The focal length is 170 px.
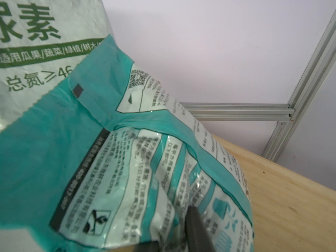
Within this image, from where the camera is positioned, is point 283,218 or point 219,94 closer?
point 283,218

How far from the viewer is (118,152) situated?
99mm

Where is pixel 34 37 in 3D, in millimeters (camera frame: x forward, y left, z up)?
(117, 92, 57)

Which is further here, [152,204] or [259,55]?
[259,55]

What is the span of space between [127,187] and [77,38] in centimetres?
11.8

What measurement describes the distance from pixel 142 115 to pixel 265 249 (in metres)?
0.156

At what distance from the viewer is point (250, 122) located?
0.455m

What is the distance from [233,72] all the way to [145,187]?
35.2cm

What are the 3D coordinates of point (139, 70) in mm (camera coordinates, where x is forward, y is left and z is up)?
(140, 23, 42)

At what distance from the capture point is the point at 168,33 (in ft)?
1.028

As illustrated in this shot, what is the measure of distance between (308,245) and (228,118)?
0.287 metres

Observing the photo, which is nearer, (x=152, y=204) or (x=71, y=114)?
(x=152, y=204)

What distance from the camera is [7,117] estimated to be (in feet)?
0.329

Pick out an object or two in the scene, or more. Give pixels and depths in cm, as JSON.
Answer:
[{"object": "shelf board", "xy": [312, 209], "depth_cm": 18.3}, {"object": "taller white-and-green bag", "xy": [23, 38], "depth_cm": 11.3}, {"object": "fertilizer bag", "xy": [115, 169], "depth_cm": 9.2}]

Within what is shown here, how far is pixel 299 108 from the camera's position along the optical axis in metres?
0.404

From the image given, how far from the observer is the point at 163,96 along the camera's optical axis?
13.3 cm

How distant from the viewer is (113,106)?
12.3cm

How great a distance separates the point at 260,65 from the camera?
361 mm
